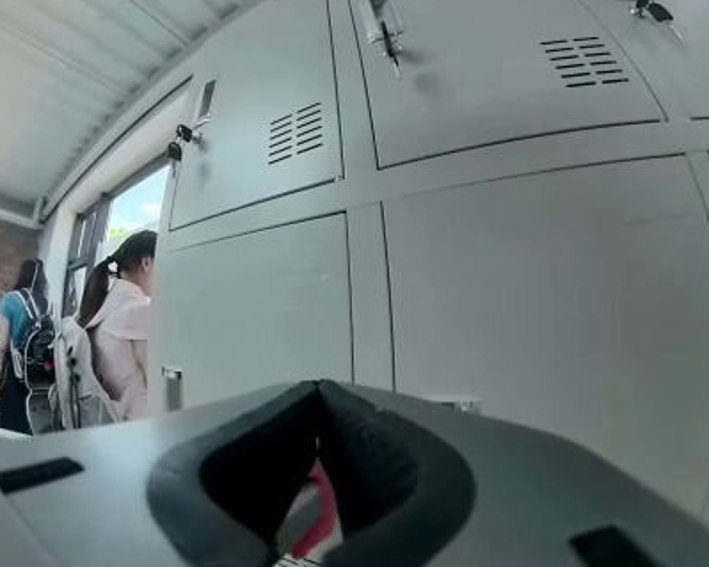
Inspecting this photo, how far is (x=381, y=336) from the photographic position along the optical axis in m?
0.197

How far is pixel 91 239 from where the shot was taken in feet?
6.376

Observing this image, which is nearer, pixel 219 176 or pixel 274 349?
pixel 274 349

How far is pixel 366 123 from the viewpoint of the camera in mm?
222

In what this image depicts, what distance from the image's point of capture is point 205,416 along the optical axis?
0.075 meters

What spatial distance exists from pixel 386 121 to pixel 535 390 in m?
0.237

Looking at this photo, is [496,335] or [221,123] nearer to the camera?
[496,335]

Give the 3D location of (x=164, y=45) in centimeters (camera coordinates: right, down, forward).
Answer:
(-111.0, -142.2, 99.6)

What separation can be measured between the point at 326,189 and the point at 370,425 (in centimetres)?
19.7

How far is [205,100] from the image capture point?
0.328m

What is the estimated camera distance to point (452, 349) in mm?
180

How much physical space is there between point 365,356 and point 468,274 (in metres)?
0.094

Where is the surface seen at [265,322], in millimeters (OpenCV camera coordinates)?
(-79, 36, 234)

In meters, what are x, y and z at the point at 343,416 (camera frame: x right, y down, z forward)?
(-0.003, 0.048, 0.093)

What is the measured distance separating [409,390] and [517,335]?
81 mm

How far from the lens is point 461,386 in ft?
0.573

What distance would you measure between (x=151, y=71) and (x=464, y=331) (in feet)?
7.206

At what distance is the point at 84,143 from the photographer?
1.498m

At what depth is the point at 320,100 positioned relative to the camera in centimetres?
24.5

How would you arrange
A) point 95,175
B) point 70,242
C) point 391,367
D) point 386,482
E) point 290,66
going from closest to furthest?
point 386,482 → point 391,367 → point 290,66 → point 95,175 → point 70,242

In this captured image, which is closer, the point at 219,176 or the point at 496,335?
the point at 496,335

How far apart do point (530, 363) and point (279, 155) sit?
282 millimetres

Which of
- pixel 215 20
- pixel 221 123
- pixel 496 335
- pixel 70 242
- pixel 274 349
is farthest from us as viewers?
pixel 70 242
